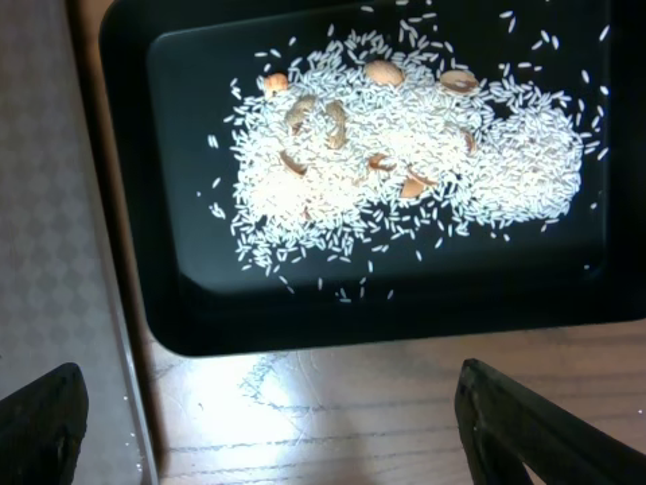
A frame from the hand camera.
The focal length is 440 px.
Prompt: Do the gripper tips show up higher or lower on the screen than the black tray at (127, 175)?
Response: Lower.

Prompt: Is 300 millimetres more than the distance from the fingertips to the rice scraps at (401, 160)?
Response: Yes.

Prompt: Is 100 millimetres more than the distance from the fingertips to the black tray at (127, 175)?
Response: No.

